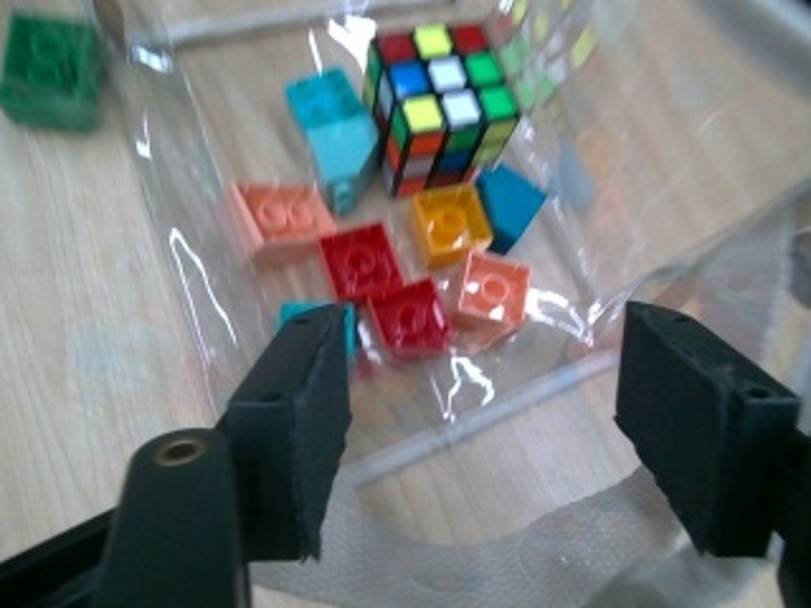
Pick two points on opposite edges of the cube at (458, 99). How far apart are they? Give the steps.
True size: about 6.2 cm
Endpoints: (376, 119), (507, 88)
Size in pixels = sqrt((507 - 376)^2 + (119 - 88)^2) = 135 px
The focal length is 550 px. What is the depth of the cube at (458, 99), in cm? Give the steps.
Depth = focal length * true size / size in pixels = 550 * 6.2 / 135 = 25.3 cm
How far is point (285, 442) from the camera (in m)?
0.070
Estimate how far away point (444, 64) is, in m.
0.249
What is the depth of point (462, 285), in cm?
25.3
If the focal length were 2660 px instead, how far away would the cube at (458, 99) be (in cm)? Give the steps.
Depth = focal length * true size / size in pixels = 2660 * 6.2 / 135 = 122.2 cm
